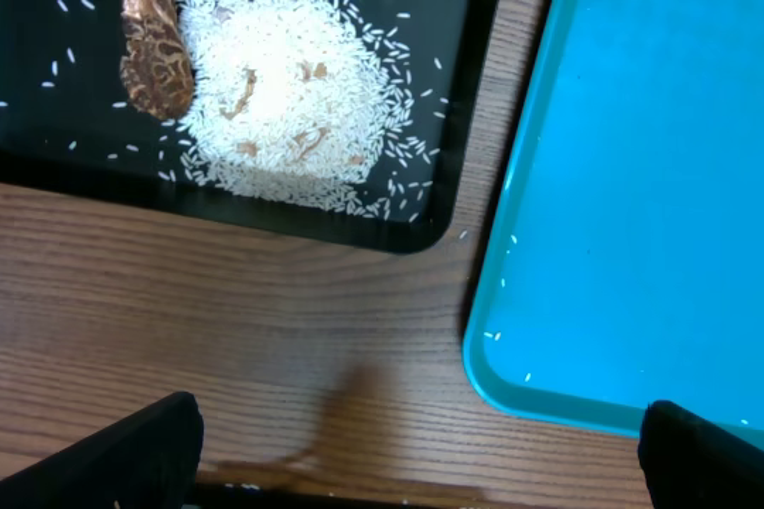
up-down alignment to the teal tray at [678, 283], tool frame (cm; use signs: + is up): -7.3
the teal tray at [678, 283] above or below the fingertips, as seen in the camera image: above
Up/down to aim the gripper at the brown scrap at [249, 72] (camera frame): up
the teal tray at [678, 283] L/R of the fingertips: right
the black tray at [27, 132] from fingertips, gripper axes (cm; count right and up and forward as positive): (-22.0, 2.3, 18.6)
